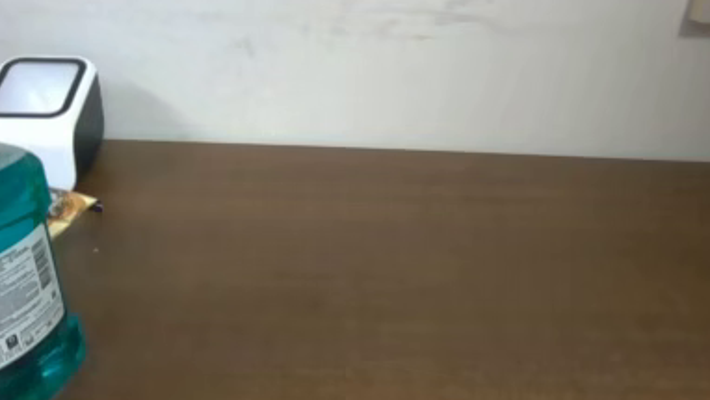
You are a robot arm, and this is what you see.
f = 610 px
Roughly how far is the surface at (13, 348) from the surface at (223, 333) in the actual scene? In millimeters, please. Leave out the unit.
121

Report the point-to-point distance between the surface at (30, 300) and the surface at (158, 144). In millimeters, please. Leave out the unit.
362

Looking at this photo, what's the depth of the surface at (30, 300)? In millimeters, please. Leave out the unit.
282

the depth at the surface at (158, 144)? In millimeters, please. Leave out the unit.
625

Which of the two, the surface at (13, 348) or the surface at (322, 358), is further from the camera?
surface at (322, 358)

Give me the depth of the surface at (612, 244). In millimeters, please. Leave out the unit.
490

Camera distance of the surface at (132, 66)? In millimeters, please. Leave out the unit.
599

